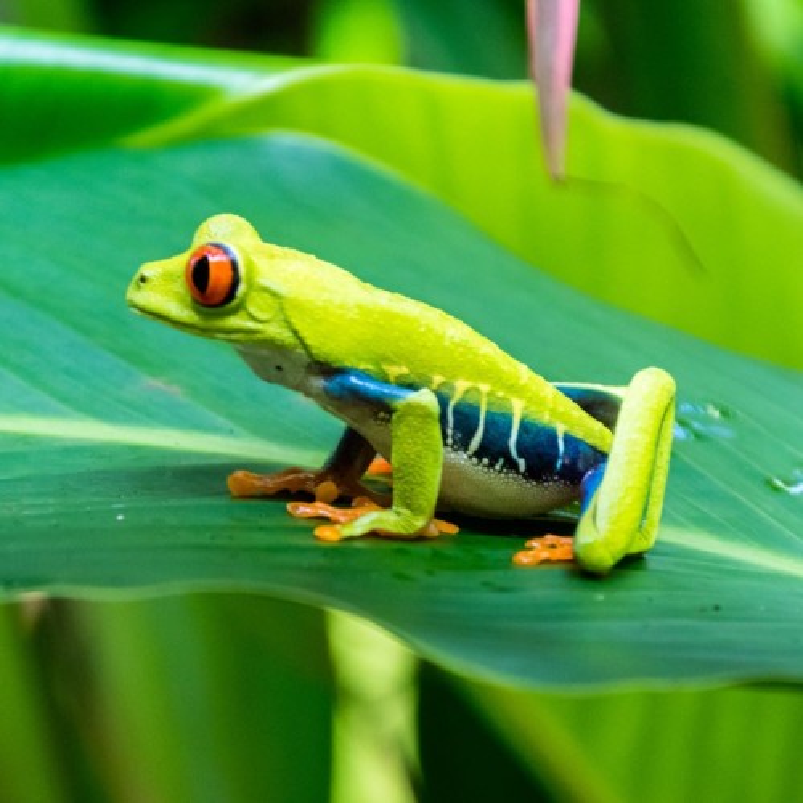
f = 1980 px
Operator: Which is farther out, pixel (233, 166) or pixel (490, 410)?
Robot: Pixel (233, 166).
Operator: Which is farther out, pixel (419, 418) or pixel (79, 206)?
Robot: Pixel (79, 206).
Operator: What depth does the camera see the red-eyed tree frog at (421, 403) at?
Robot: 206 mm.
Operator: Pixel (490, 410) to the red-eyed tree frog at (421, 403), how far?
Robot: 10 mm.
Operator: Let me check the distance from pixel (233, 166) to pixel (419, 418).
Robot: 77 mm.
